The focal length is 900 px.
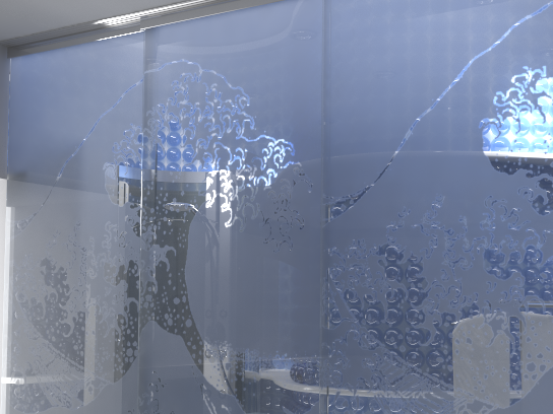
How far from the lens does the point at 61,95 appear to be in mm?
4982

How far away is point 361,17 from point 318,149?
0.59 m

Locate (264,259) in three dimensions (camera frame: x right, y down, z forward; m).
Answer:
(-0.05, 0.24, 4.08)

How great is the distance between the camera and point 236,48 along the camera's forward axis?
4.30 metres

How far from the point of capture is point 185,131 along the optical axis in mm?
4425

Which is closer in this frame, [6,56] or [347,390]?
[347,390]

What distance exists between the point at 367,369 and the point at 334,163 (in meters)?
0.89

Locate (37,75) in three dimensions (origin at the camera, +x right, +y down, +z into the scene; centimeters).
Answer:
(-130, -71, 511)

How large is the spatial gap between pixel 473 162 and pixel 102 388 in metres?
2.26

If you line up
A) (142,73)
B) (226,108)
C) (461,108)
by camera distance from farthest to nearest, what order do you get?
(142,73), (226,108), (461,108)

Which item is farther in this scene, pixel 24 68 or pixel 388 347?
pixel 24 68

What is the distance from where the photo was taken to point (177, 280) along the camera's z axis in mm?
4358

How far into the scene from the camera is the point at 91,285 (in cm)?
472

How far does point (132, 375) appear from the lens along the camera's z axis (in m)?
4.50

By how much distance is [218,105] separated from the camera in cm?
432

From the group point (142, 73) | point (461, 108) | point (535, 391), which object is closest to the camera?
point (535, 391)

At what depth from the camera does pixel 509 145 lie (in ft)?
11.3

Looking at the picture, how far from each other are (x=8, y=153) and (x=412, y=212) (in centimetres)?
257

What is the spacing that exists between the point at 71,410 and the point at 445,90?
101 inches

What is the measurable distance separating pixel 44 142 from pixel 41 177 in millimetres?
187

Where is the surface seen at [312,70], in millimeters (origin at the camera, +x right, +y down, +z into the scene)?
(162, -603, 4034)

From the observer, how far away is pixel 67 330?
15.7ft

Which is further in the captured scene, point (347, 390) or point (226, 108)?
point (226, 108)
